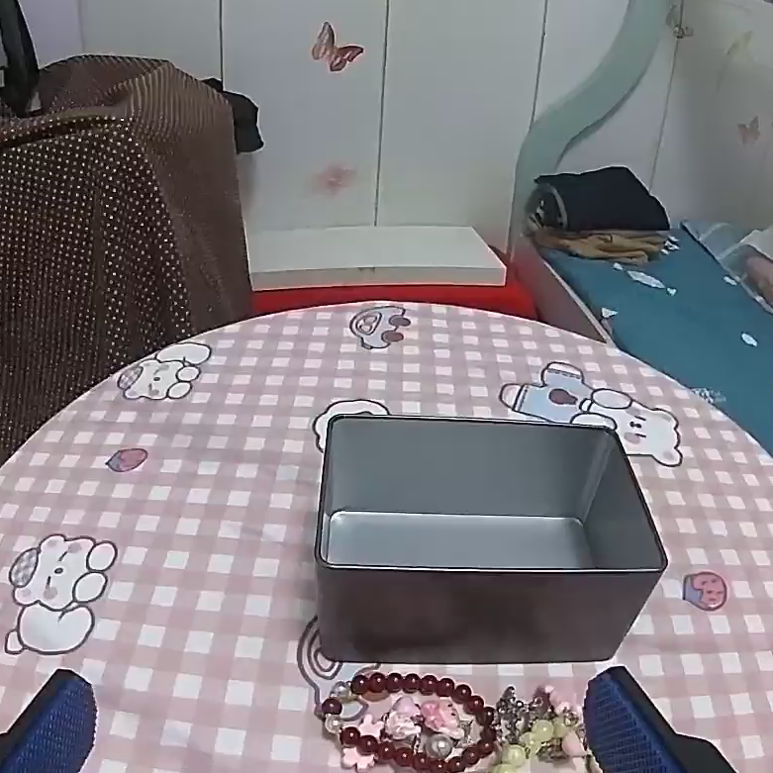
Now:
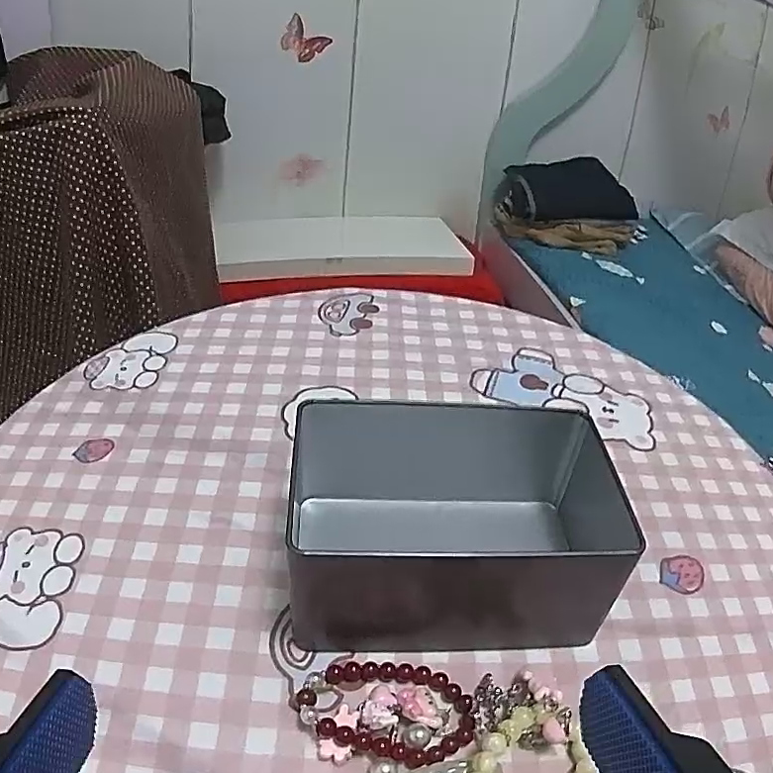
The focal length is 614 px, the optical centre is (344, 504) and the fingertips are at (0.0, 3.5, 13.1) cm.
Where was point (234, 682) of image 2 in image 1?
[261, 690]
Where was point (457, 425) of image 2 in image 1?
[486, 440]
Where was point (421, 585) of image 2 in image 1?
[447, 599]
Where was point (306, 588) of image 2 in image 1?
[334, 600]
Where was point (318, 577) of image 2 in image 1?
[346, 589]
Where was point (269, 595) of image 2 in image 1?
[298, 606]
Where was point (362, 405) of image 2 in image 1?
[393, 419]
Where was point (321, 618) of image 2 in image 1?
[348, 629]
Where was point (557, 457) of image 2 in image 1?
[584, 473]
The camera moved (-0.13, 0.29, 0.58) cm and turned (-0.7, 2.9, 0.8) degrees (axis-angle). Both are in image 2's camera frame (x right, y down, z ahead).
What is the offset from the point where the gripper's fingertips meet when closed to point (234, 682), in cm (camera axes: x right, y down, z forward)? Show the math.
Match in image 1: (261, 690)
Lens distortion: small
Without the rotation = (261, 690) rotated by (0.7, -2.9, -0.8) degrees = (232, 685)
Disparity in y = 685 - 682 = 3 px, too small to triangulate
Depth ~ 26.0 cm
Right of the camera ~ -4.9 cm
Down from the camera ~ 7.9 cm
From the fingertips = (right, down, depth) - fingertips = (-4.9, 7.9, 26.0) - (0.0, 3.5, 13.1) = (-4.9, 4.4, 12.9) cm
Between the fingers? no
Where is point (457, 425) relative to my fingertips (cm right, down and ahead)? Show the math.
Match in image 1: (486, 440)
Lens distortion: small
Without the rotation = (486, 440) rotated by (0.7, -2.9, -0.8) degrees = (453, 431)
Disparity in y = 431 - 425 = 6 px, too small to triangulate
Depth ~ 30.1 cm
Right of the camera = (x - centre x) * depth / focal length = (457 - 344) * 30.1 / 614 = 5.5 cm
Down from the camera = (y - centre y) * depth / focal length = (425 - 504) * 30.1 / 614 = -3.9 cm
From the fingertips = (right, down, depth) - fingertips = (5.5, -3.9, 30.1) - (0.0, 3.5, 13.1) = (5.5, -7.4, 17.0) cm
Between the fingers? no
